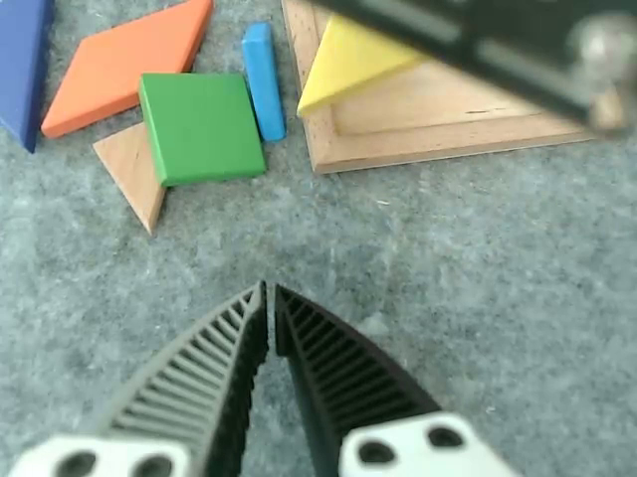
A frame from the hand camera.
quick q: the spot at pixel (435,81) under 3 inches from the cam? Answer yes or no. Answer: No.
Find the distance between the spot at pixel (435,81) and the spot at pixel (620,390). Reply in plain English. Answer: I'd say 5.0 inches.
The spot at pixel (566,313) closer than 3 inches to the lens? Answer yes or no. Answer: No.
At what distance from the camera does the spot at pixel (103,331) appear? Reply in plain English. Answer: That's 5.6 inches.
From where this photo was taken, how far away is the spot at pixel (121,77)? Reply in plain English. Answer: It's about 6.0 inches away.
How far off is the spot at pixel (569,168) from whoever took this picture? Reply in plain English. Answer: About 6.6 inches from the camera.
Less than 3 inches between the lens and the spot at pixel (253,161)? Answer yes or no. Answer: No.
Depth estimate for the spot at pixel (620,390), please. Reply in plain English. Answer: Somewhere near 6.3 inches.
